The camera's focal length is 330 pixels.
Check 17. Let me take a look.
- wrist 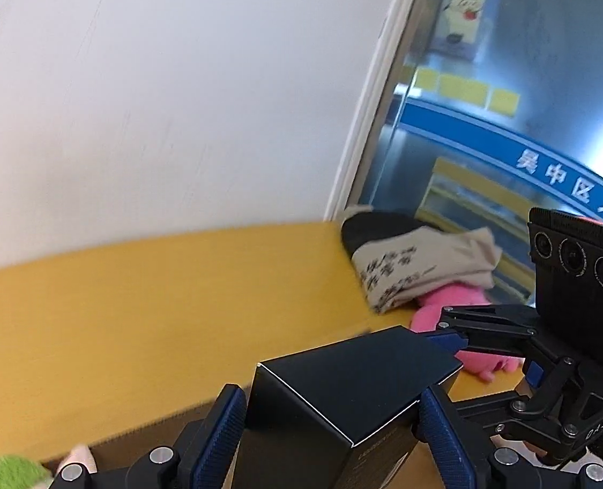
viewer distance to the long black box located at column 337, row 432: 8 centimetres.
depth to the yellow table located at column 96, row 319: 40 centimetres.
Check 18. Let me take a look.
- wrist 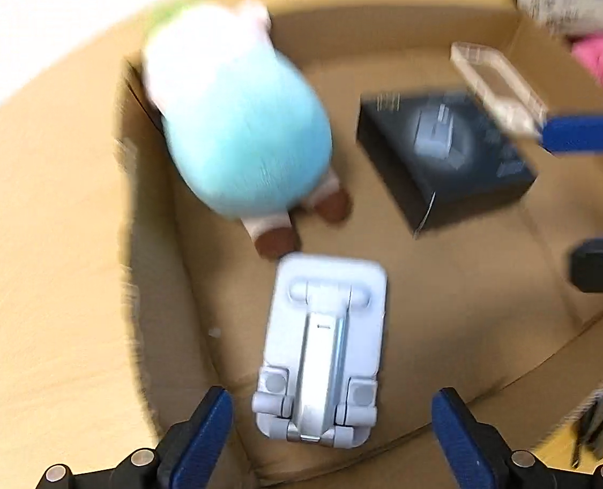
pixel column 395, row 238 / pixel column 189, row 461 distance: 19 centimetres.
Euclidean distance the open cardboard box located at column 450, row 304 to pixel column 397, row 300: 4 centimetres.
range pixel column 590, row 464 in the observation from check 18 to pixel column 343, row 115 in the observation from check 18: 38 centimetres.
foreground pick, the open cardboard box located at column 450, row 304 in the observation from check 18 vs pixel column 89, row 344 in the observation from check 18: The open cardboard box located at column 450, row 304 in the observation from check 18.
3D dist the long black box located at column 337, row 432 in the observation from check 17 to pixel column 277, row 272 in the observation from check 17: 52 centimetres.
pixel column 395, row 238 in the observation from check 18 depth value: 23 centimetres.
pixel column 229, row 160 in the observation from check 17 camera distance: 70 centimetres.
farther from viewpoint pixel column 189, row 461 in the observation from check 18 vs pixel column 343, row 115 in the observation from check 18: Pixel column 343, row 115 in the observation from check 18.
